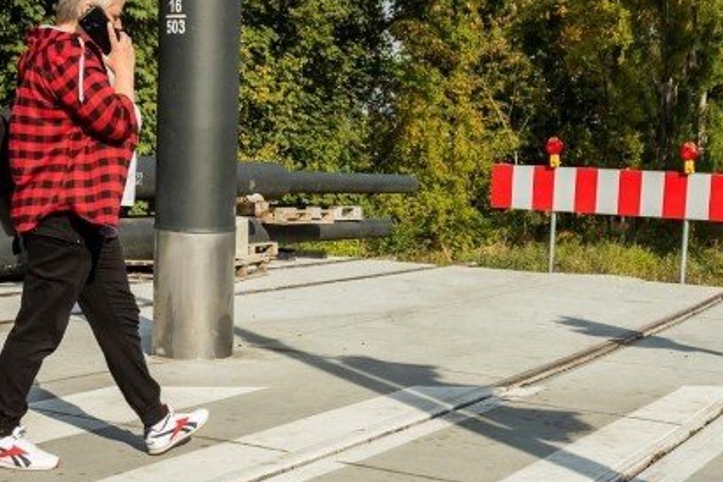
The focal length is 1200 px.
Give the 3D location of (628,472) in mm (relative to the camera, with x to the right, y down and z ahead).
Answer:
(1100, 952, 4893)

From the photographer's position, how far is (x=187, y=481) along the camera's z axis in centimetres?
447

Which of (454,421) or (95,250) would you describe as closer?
(95,250)

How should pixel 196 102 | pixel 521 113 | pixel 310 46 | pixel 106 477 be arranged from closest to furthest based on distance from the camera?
1. pixel 106 477
2. pixel 196 102
3. pixel 310 46
4. pixel 521 113

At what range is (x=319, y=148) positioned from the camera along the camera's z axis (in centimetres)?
2703

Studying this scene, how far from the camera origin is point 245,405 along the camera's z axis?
19.5 feet

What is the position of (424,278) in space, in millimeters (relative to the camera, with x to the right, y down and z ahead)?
(688, 413, 13000)

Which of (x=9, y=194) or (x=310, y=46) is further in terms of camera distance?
(x=310, y=46)

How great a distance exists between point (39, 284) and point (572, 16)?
109 feet

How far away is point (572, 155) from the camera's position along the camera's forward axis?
37841mm

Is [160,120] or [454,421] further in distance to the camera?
[160,120]

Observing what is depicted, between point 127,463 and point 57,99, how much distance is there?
4.74 feet

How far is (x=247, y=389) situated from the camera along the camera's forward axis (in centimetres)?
635

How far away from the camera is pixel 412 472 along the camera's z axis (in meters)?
4.79

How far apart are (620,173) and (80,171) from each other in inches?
442

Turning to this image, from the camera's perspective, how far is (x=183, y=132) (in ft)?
23.0

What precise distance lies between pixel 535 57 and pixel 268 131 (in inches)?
576

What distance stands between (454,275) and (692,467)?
8.42m

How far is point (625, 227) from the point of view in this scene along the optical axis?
31.4 meters

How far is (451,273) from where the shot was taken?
13673 millimetres

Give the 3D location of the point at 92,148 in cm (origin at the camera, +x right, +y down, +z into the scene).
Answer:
(-103, -35, 463)

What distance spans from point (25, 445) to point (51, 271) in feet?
2.20

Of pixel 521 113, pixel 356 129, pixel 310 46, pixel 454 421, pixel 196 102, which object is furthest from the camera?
pixel 521 113
